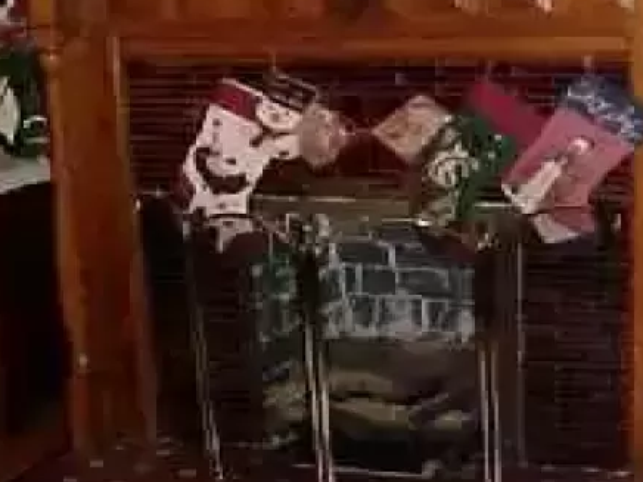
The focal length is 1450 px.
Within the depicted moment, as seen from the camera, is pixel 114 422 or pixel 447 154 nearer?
pixel 447 154

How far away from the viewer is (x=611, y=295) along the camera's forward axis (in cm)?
278

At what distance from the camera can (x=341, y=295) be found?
2.93 meters

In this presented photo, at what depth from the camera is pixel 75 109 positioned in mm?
3062

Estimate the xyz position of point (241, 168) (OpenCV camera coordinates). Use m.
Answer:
(-0.16, -0.14, 2.91)

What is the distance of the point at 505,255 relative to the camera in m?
2.66

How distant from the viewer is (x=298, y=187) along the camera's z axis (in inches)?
114

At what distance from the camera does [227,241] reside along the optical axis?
2814mm

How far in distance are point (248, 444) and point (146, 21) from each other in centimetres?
92

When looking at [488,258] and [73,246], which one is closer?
[488,258]

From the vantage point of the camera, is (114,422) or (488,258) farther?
(114,422)

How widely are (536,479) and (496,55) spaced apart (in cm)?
85

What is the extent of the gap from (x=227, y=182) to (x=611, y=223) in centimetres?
77

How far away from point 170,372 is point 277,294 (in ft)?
1.20

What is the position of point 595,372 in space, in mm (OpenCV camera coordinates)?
(543, 261, 2841)

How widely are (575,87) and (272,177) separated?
25.3 inches

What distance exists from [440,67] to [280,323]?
63cm

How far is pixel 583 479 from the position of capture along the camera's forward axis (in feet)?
9.38

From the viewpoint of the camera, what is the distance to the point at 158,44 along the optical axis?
2.99m

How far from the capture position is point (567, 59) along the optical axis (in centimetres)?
270

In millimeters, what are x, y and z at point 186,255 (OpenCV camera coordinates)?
(-263, 29, 2868)
